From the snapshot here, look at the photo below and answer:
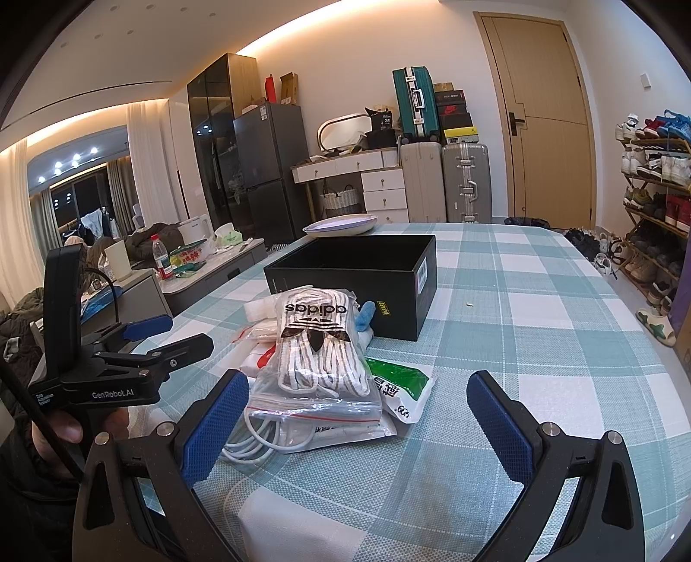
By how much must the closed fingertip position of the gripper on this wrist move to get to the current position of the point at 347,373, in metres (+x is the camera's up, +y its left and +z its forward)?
(-0.008, 0.008, 0.028)

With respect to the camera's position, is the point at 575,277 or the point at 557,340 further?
the point at 575,277

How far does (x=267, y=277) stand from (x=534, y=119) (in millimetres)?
2532

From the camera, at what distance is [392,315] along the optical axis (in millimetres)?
252

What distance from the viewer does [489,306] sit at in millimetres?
288

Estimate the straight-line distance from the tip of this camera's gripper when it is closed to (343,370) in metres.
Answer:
0.03

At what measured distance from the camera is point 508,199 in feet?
6.56

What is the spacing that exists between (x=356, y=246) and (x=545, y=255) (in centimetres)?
35.1

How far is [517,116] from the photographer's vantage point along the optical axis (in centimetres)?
155.8

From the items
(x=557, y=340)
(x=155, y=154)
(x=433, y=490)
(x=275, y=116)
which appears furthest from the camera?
(x=155, y=154)

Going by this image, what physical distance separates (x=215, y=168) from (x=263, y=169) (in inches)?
33.81

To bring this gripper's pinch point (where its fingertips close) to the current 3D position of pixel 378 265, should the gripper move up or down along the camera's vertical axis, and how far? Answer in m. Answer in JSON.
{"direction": "up", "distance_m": 0.083}

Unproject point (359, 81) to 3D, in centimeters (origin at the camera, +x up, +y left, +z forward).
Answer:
(204.6, -0.3, 187.6)

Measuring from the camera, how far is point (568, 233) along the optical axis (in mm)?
1457

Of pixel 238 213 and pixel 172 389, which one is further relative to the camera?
pixel 238 213

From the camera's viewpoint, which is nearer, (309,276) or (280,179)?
(309,276)

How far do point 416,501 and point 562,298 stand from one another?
0.30 meters

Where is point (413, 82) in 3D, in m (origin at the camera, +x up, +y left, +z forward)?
(1.591, -0.399, 1.437)

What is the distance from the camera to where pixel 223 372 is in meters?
0.25

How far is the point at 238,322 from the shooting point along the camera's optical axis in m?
0.34

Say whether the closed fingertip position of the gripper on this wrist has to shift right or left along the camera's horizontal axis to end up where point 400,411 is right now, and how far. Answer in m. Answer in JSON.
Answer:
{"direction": "right", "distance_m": 0.026}

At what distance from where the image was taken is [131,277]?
25.09 inches

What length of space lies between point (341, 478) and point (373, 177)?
2099mm

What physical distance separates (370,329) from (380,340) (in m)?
0.02

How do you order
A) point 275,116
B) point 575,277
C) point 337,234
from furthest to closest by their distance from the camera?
point 275,116 > point 337,234 > point 575,277

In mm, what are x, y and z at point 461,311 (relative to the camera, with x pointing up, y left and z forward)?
(-14, -119, 289)

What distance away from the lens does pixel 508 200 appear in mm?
2000
